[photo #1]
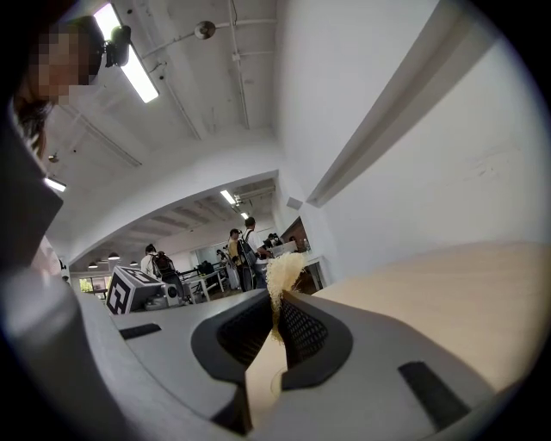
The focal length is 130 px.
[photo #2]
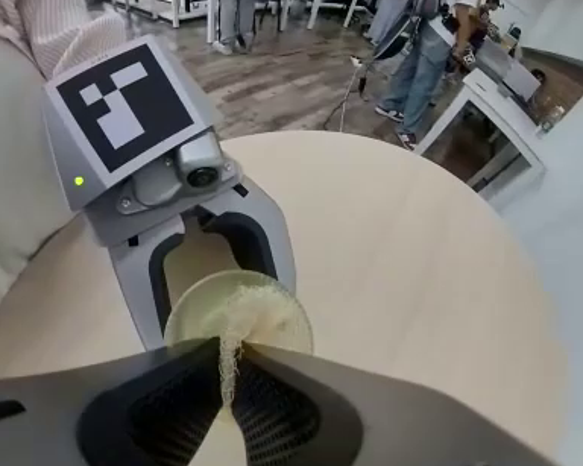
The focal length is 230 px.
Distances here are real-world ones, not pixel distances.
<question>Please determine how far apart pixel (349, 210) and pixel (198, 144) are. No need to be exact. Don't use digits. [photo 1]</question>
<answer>two hundred seventy-four centimetres</answer>
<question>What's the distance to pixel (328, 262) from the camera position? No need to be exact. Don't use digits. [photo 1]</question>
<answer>one hundred fifty-nine centimetres</answer>
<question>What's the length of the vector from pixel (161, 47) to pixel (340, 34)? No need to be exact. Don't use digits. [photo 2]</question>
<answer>four hundred forty centimetres</answer>
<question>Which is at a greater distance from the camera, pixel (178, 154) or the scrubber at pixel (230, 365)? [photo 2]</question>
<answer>pixel (178, 154)</answer>
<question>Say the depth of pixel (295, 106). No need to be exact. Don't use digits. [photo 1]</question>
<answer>one hundred six centimetres</answer>
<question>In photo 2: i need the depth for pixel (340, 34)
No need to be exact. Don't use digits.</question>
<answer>three hundred nine centimetres</answer>
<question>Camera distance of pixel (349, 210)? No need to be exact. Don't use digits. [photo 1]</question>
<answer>one hundred seven centimetres</answer>
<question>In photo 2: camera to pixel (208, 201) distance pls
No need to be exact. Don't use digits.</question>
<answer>sixteen centimetres</answer>
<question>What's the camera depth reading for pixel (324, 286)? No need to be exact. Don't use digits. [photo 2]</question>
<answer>twenty-seven centimetres</answer>
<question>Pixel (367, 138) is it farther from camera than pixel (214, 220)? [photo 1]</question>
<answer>no</answer>
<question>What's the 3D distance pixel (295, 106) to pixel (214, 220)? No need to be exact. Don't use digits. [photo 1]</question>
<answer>five hundred eleven centimetres</answer>
